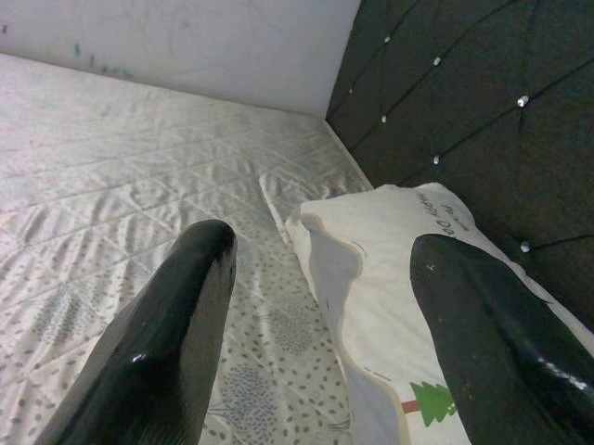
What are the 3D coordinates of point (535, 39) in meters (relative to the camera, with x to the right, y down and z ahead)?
(0.385, -0.301, 0.616)

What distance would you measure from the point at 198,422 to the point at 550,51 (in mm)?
727

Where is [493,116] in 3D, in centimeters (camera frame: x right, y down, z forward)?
(34.9, -19.3, 68.4)

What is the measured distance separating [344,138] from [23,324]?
3.286 feet

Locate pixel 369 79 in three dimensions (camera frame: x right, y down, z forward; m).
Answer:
(0.203, -0.426, 1.118)

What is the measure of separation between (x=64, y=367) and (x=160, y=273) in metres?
0.447

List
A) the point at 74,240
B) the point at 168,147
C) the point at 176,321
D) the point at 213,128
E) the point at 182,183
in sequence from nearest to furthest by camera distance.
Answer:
the point at 176,321 → the point at 74,240 → the point at 182,183 → the point at 168,147 → the point at 213,128

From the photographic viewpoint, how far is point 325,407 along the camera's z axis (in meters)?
0.478

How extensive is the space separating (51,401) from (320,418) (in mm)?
298

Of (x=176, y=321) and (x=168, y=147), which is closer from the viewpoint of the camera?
(x=176, y=321)

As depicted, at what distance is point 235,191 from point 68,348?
1.540ft

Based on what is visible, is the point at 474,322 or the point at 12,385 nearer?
the point at 474,322

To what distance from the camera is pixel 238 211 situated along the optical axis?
2.547 feet

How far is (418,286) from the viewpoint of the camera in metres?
0.105

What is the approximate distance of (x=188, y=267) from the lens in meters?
0.076

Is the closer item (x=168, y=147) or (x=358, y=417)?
(x=358, y=417)

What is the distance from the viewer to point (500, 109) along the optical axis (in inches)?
26.35

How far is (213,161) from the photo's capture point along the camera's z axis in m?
0.923

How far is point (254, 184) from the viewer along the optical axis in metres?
0.889

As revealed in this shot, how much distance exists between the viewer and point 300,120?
1325 mm

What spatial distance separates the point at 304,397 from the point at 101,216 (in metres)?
0.452

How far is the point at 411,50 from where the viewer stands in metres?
0.929

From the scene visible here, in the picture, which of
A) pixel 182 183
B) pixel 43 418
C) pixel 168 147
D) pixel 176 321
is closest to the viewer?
pixel 176 321
